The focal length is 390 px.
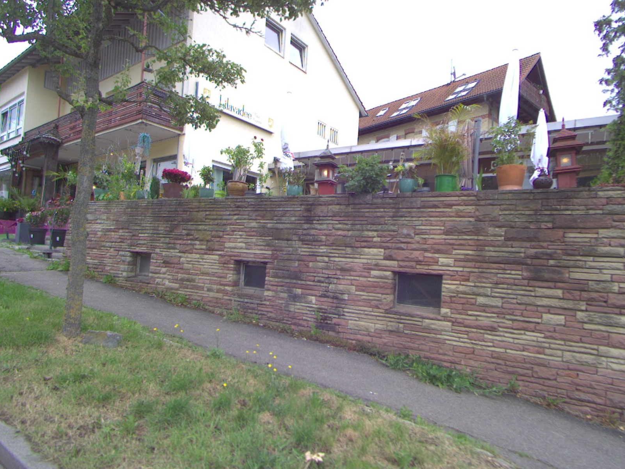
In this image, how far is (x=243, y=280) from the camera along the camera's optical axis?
23.9ft

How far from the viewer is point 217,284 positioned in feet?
23.8

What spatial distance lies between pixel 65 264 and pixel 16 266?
3.54ft

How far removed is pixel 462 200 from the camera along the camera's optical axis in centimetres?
524

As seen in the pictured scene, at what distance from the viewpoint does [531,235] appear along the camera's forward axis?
186 inches

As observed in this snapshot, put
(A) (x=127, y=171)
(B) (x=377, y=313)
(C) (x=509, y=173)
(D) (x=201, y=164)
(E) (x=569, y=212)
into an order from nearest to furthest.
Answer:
1. (E) (x=569, y=212)
2. (C) (x=509, y=173)
3. (B) (x=377, y=313)
4. (A) (x=127, y=171)
5. (D) (x=201, y=164)

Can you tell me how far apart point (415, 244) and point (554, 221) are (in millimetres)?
1751

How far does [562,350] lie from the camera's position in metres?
4.39

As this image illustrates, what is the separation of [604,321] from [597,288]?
36 centimetres

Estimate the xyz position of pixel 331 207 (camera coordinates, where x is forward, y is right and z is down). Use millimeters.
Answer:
(6262, 313, -414)

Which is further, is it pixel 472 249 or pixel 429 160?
pixel 429 160

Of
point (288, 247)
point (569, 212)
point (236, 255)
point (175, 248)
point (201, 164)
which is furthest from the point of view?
point (201, 164)

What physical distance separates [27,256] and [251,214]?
8.61m

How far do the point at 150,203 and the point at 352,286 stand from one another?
511 cm

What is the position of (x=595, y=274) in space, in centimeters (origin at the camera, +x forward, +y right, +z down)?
(434, 330, 45)

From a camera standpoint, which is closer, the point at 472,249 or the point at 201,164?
the point at 472,249

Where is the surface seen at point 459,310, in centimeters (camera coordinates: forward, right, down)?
(506, 197, 98)

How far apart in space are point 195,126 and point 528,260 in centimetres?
484

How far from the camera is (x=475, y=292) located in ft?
16.3

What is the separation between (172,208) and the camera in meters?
8.16

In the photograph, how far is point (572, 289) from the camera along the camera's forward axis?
174 inches

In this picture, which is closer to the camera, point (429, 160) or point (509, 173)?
point (509, 173)

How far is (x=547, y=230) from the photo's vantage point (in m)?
4.64
